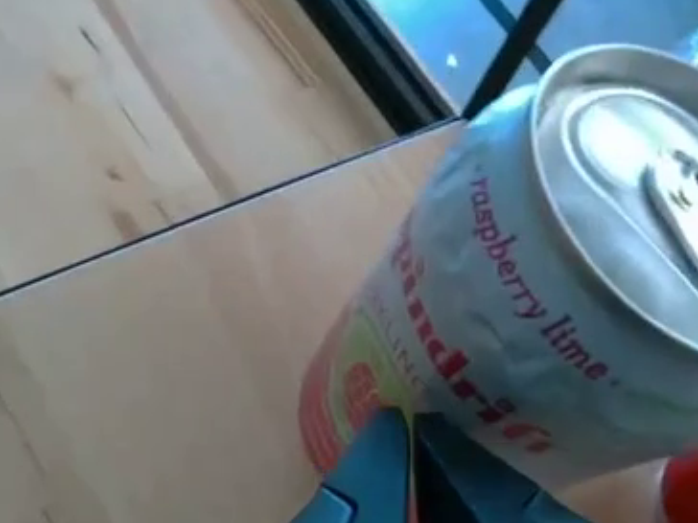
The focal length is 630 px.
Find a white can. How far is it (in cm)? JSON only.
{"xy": [606, 286], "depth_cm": 8.0}
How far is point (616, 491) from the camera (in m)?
0.206
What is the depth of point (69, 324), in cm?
18.0
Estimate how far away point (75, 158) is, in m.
0.250
